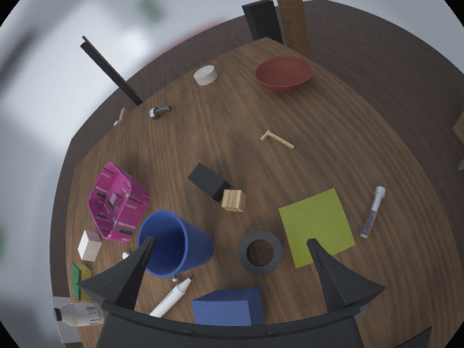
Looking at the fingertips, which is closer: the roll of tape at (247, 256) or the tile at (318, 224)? the roll of tape
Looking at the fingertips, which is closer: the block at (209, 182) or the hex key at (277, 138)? the block
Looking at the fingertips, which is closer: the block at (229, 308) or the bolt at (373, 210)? the block
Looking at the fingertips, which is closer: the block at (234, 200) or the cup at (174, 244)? the block
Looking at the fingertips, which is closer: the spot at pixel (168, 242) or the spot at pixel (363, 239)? the spot at pixel (168, 242)
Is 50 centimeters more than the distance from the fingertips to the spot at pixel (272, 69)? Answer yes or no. yes
